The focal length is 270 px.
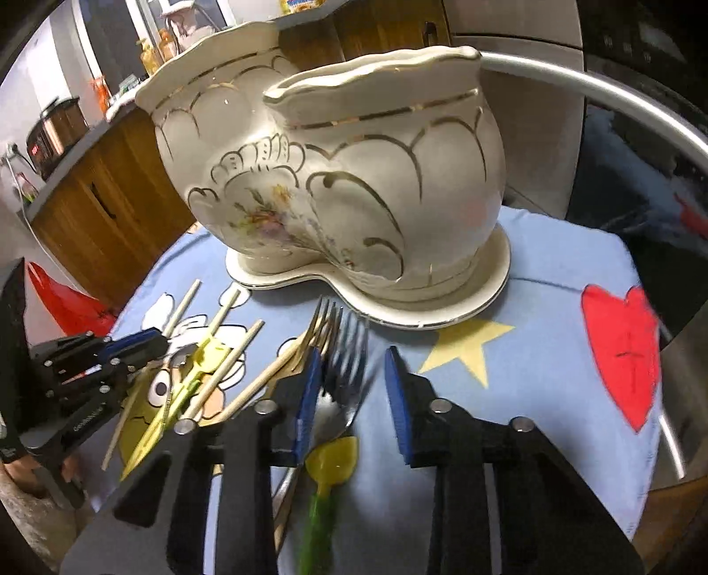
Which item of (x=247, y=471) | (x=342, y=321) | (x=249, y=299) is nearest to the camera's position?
(x=247, y=471)

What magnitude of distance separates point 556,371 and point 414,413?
80 mm

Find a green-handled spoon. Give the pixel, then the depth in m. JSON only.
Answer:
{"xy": [330, 469], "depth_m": 0.099}

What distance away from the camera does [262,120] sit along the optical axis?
0.291 feet

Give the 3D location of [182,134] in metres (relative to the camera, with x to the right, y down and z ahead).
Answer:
(-0.071, -0.066, 0.085)

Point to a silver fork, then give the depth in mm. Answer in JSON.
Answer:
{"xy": [348, 354], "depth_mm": 136}

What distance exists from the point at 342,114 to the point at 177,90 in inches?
3.13

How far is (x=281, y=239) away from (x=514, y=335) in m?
0.125

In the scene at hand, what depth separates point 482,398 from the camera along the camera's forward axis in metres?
0.103

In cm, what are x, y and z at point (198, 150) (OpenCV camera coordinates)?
(-6.4, -5.9, 9.0)

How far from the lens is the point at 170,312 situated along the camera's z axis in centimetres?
19.7

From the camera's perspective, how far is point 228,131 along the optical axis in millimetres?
88

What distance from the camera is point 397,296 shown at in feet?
0.383

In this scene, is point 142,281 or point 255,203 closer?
point 255,203

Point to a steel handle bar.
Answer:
[620,102]

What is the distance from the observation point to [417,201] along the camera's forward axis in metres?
0.071

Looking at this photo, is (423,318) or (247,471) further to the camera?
(423,318)

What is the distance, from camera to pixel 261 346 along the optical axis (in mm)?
155

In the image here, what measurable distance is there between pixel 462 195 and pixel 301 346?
11.2 centimetres

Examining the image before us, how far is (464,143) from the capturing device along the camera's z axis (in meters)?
0.065
